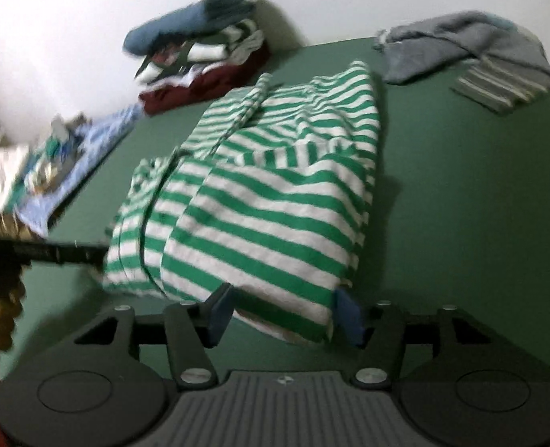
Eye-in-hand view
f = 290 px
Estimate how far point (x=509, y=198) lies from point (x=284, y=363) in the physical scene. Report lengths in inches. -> Somewhere around 8.5 inches.
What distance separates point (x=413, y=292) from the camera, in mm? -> 177 millimetres.
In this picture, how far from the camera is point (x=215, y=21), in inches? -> It's about 16.2 inches away.
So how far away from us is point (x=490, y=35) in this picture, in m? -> About 0.293 metres from the camera.
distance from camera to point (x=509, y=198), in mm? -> 186 millimetres.
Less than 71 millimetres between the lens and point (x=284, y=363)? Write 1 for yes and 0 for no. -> 0
